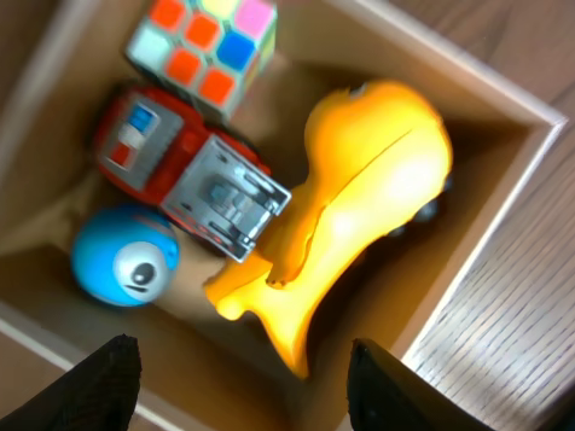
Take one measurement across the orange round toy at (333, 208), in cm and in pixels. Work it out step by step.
Physical size ≈ 12.6 cm
Endpoints: (257, 314), (418, 94)
Size in pixels = √((418 - 257)² + (314 - 94)²) = 273 px
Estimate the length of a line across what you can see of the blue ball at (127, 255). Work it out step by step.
Physical size ≈ 5.3 cm
Endpoints: (79, 231), (171, 277)
Size in pixels = √((171 - 79)² + (277 - 231)²) = 103 px
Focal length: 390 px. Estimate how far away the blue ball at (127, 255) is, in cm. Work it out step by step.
Depth = focal length × physical size / size in pixels = 390 × 5.3 / 103 = 20.1 cm
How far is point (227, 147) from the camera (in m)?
0.170
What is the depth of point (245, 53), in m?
0.189
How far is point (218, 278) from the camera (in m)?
0.205
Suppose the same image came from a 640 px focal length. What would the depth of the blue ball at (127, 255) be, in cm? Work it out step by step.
Depth = focal length × physical size / size in pixels = 640 × 5.3 / 103 = 32.9 cm
